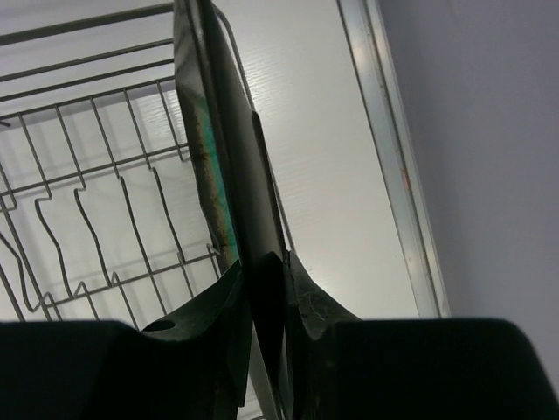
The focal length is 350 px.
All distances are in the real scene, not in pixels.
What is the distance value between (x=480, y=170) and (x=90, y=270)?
390 millimetres

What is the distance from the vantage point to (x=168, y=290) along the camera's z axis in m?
0.357

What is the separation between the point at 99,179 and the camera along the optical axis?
0.331 metres

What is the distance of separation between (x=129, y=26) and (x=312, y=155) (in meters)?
0.214

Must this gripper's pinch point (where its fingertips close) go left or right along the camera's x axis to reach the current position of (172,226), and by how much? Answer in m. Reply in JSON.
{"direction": "left", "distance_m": 0.104}

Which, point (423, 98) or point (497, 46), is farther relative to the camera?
point (423, 98)

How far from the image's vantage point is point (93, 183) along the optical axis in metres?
0.331

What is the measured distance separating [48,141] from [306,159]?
24.9 cm

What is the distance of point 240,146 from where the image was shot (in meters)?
0.107

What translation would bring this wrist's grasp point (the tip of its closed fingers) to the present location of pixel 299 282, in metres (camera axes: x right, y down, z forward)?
(0.011, 0.002, -0.044)

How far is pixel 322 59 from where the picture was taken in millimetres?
359

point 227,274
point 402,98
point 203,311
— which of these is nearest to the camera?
point 203,311

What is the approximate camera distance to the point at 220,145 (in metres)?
0.100

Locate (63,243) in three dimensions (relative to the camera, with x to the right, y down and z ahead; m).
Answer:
(-0.212, 0.030, 0.332)

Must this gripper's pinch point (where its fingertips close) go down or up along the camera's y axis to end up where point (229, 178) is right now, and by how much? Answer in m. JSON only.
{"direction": "up", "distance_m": 0.029}

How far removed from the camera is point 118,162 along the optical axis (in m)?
0.331

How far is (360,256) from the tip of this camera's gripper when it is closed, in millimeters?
266

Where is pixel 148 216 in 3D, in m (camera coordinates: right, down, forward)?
(-0.132, 0.004, 0.345)

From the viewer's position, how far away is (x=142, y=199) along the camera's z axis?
0.342 metres

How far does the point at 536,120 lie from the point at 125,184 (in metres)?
0.354

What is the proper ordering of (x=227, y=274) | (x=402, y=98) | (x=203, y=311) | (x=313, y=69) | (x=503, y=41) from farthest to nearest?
(x=402, y=98) > (x=313, y=69) > (x=503, y=41) > (x=227, y=274) > (x=203, y=311)

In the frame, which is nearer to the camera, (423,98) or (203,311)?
(203,311)

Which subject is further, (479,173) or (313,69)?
(313,69)

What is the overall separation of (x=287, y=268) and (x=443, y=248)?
14.37 inches

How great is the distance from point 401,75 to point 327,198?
0.161 m

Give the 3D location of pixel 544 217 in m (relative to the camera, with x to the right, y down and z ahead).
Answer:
(0.211, 0.004, 0.274)

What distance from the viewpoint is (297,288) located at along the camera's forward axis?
100mm
